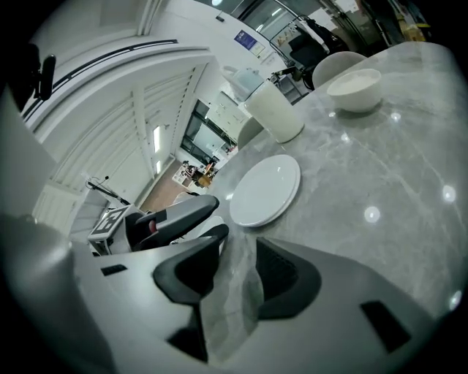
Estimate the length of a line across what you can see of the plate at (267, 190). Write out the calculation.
True size ≈ 14.9 cm
Opposite edges: (235, 222), (296, 161)
Apparent size = √((296 - 235)² + (222 - 161)²) = 86 px
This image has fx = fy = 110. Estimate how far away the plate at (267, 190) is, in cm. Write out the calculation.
Distance = focal length × true size / apparent size = 110 × 14.9 / 86 = 19.1 cm
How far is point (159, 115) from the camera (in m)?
2.370
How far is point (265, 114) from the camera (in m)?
0.206
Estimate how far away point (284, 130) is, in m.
0.220
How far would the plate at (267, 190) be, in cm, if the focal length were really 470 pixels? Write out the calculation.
Distance = focal length × true size / apparent size = 470 × 14.9 / 86 = 81.4 cm
